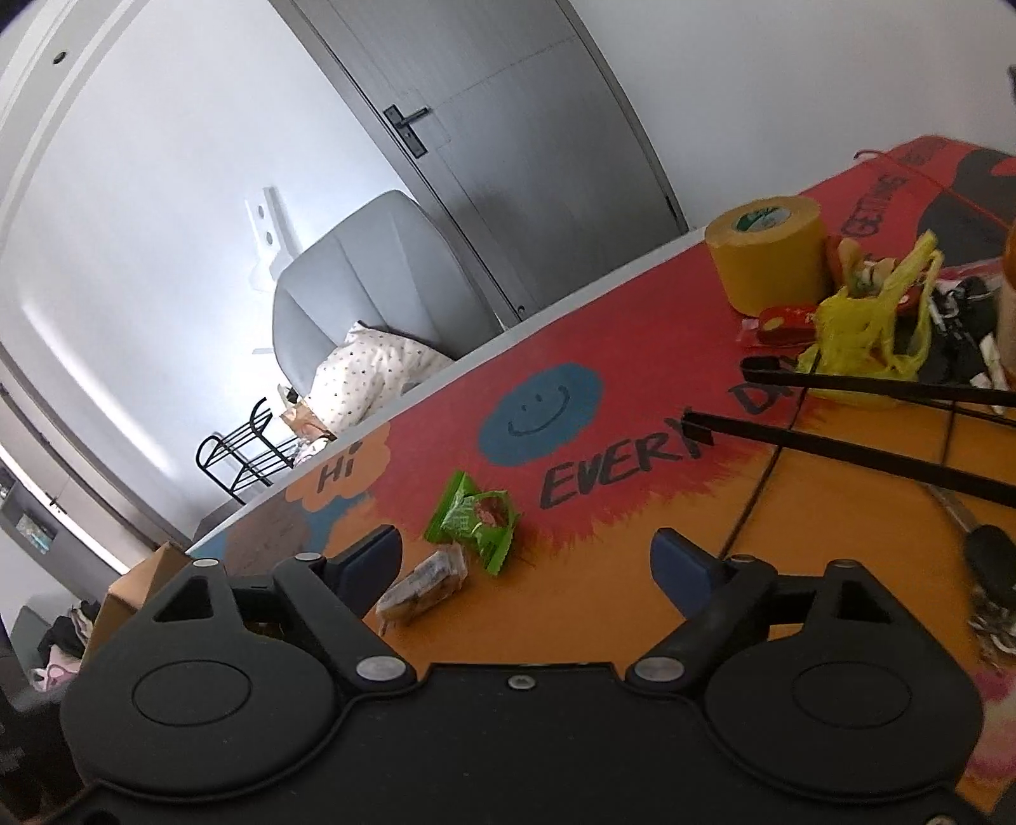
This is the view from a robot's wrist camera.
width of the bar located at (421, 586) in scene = 2.2 centimeters.
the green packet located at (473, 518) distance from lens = 23.8 centimeters.
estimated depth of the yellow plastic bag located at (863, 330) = 17.5 centimeters.
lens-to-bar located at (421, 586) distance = 23.0 centimeters.
